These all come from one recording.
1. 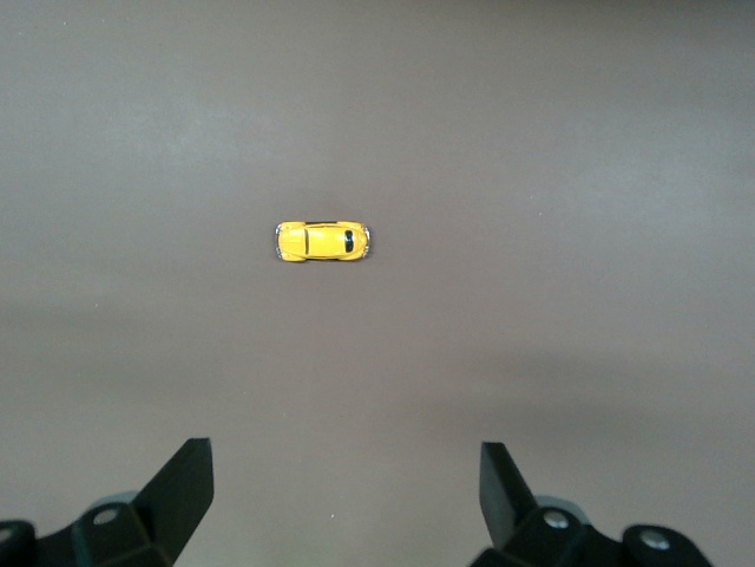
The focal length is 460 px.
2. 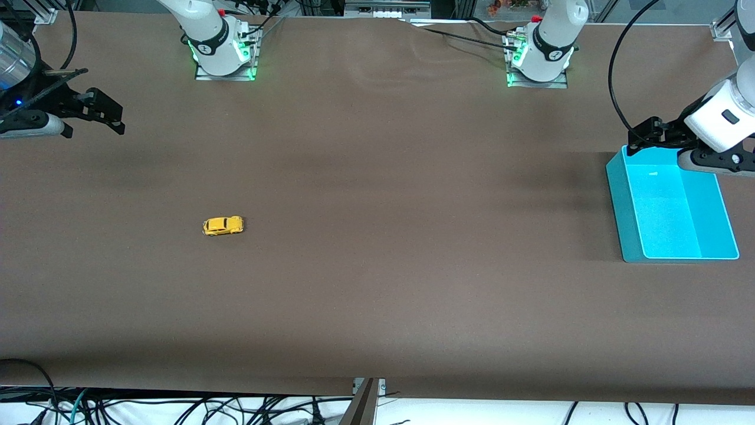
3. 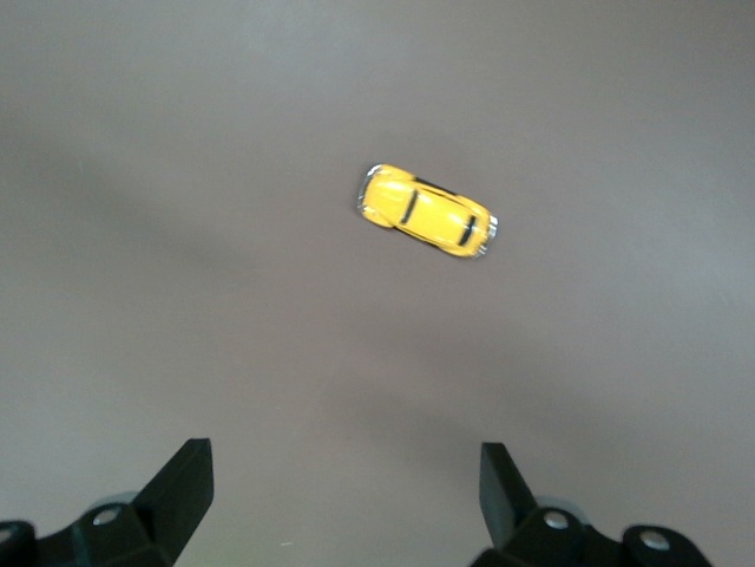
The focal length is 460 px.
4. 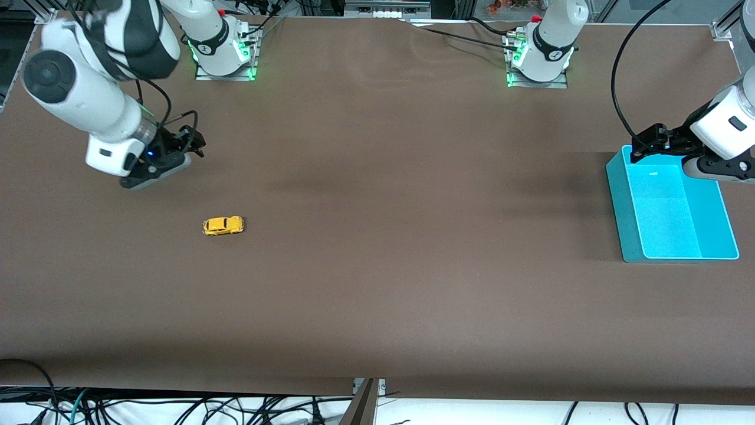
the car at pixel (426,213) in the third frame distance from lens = 34.8 centimetres
